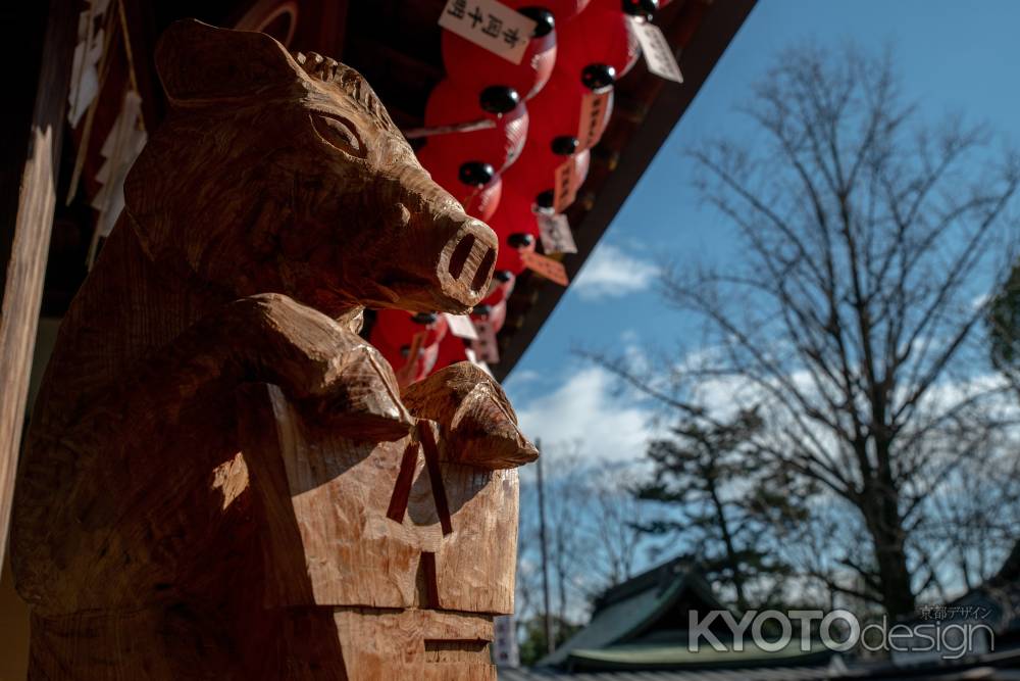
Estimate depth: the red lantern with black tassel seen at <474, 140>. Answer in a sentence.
Along the camera's viewing axis, the red lantern with black tassel seen at <474, 140> is 254.3 cm out.

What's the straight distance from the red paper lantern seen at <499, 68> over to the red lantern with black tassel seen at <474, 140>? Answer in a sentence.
distance from the red paper lantern seen at <499, 68> to the red lantern with black tassel seen at <474, 140> is roughly 18.1 cm

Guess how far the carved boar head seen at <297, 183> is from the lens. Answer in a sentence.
From where the picture was taken, the carved boar head seen at <297, 183> is about 118.6 cm away.

